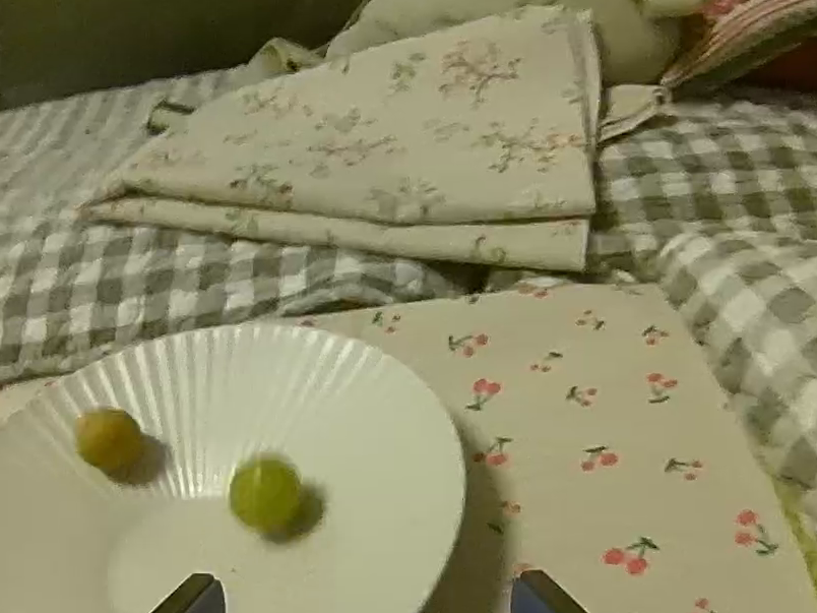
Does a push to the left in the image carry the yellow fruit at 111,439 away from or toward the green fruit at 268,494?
Away from.
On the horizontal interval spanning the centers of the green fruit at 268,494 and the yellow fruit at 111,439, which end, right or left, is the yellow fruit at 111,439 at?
Left.
